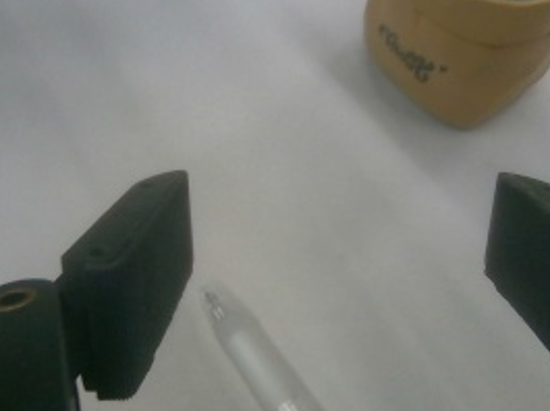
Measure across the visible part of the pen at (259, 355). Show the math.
Physical span ≈ 1.6 cm
Edge pixels: (238, 371), (273, 346)
Span in the image = √((273 − 238)² + (371 − 346)²) = 43 px
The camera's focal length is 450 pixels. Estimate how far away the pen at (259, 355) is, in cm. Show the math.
Distance from the camera = focal length × physical span ÷ span in the image = 450 × 1.6 ÷ 43 = 16.7 cm
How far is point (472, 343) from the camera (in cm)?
16.9
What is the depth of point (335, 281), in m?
0.185
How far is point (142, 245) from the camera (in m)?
0.072
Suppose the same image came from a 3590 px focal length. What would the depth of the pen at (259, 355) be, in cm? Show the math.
Distance from the camera = focal length × physical span ÷ span in the image = 3590 × 1.6 ÷ 43 = 133.6 cm
